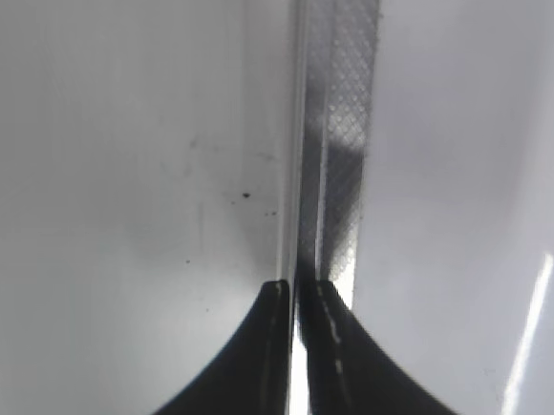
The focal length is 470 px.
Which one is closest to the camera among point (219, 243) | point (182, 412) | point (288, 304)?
point (182, 412)

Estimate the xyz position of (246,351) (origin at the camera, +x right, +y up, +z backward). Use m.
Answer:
(-0.005, -0.026, -0.085)

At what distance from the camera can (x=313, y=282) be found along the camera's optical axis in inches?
4.57

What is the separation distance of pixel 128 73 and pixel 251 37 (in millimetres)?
31

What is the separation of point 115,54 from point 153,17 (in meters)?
0.012

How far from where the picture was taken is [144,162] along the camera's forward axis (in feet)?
0.387

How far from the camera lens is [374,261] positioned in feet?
0.404

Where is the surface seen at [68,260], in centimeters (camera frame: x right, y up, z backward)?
(-5.5, -1.4, -12.6)

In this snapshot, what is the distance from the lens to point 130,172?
0.389 feet

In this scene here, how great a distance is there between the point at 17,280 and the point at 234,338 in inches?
2.81

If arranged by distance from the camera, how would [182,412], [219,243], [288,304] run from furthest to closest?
[219,243] > [288,304] > [182,412]

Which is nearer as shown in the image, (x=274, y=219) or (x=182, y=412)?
(x=182, y=412)

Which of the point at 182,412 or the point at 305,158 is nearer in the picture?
the point at 182,412

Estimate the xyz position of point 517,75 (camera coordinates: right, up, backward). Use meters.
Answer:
(0.056, 0.031, -0.108)

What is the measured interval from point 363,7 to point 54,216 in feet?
0.297

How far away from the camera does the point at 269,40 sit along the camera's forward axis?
10.4cm

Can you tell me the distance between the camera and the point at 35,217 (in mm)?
122

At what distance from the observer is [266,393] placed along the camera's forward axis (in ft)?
0.237

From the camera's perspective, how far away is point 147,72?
0.363 feet

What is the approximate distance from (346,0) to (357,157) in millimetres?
35

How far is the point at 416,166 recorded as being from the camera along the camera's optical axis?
11.4 centimetres

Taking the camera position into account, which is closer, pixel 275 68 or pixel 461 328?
pixel 275 68

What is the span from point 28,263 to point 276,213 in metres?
0.067
